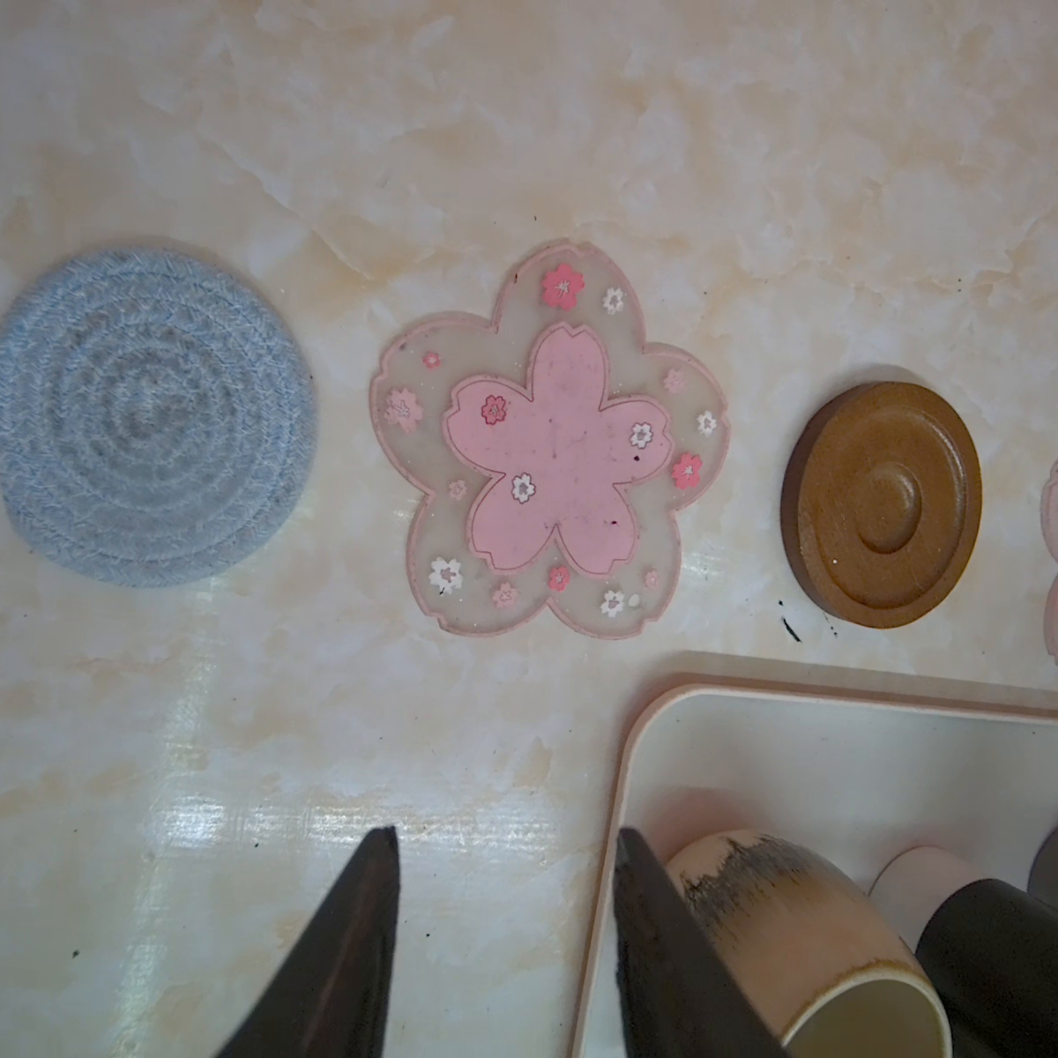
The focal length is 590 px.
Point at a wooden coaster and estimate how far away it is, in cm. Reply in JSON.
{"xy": [883, 468], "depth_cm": 28.0}
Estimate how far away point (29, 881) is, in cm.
21.0
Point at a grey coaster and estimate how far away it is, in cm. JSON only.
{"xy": [149, 402], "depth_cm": 20.3}
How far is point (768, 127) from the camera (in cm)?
25.9
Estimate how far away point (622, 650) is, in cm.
26.2
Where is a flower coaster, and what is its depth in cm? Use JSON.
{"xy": [555, 431], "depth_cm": 24.5}
